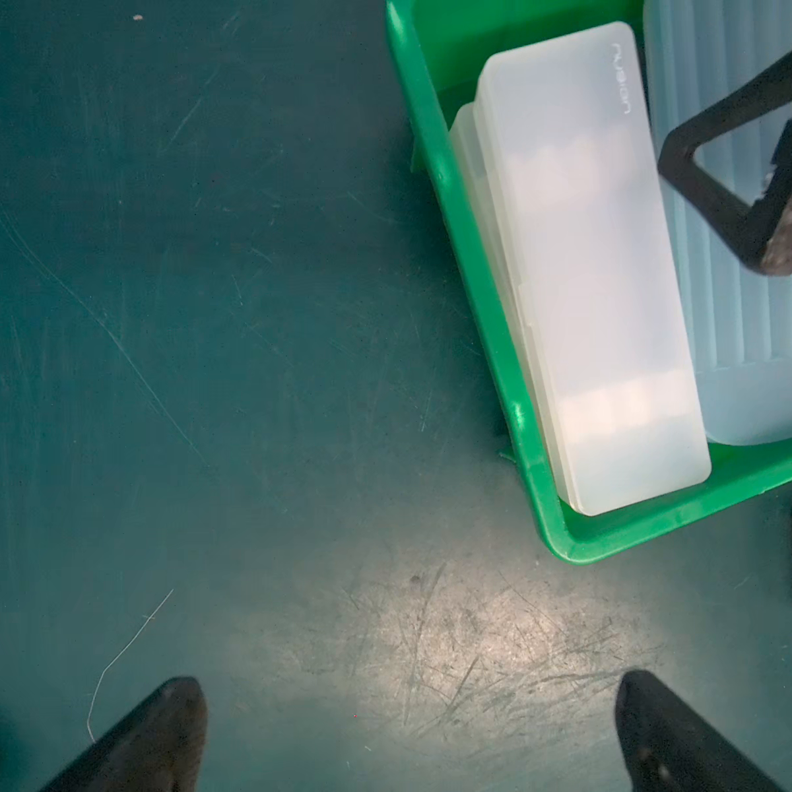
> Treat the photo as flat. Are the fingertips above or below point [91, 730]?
above
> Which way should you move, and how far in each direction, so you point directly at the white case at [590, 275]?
right 8.0 cm; up 4.8 cm
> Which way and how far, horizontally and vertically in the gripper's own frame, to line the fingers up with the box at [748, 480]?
right 15.7 cm; down 3.4 cm
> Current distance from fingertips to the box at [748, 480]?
19.5 cm
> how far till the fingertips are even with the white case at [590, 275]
14.2 cm
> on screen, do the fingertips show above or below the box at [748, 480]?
below
